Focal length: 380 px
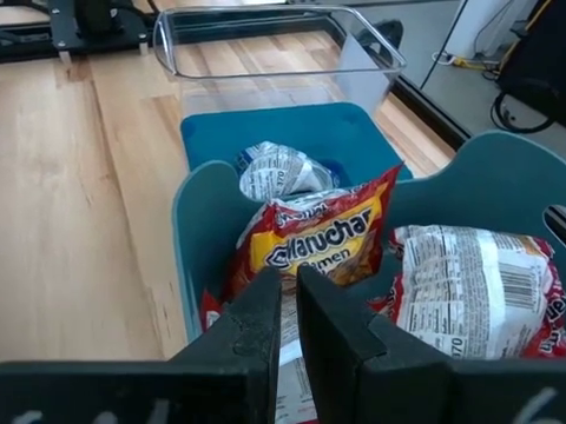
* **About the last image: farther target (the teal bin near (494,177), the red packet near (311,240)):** the teal bin
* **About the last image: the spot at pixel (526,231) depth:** 30.4 cm
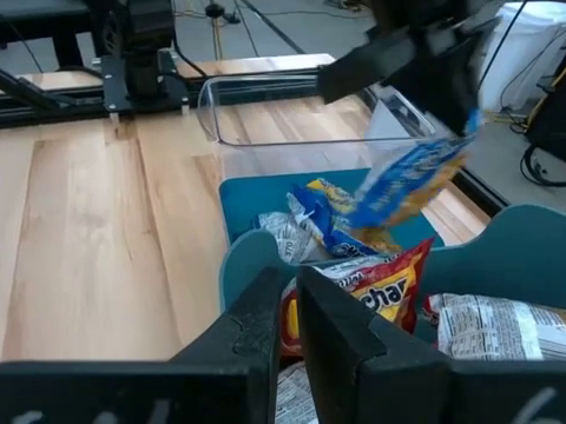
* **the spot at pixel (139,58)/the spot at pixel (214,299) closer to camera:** the spot at pixel (214,299)
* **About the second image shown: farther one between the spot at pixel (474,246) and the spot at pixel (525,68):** the spot at pixel (525,68)
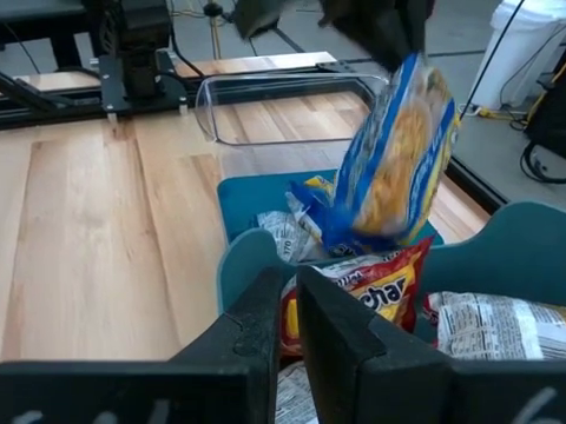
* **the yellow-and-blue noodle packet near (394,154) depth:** 27.1 cm
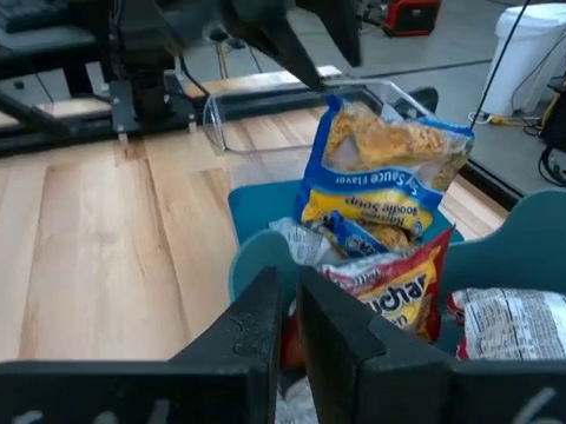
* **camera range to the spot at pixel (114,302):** 34.0 cm
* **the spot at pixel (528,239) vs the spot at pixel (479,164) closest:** the spot at pixel (528,239)
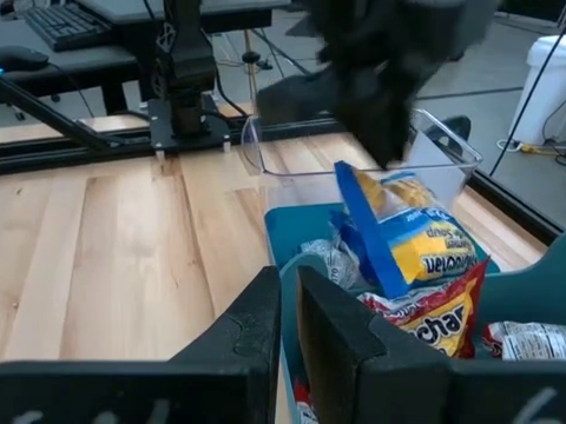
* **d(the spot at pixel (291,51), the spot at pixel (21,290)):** 378.8 cm
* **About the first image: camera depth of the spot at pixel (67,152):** 38.9 cm
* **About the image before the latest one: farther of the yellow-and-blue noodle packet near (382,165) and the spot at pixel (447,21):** the spot at pixel (447,21)
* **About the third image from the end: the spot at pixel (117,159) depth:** 48.7 cm
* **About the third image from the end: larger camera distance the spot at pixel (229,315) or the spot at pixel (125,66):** the spot at pixel (125,66)
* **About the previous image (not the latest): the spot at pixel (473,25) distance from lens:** 416.3 cm
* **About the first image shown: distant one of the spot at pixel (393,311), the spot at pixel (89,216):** the spot at pixel (89,216)
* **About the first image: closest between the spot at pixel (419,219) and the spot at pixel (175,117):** the spot at pixel (419,219)
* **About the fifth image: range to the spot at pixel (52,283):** 37.6 cm
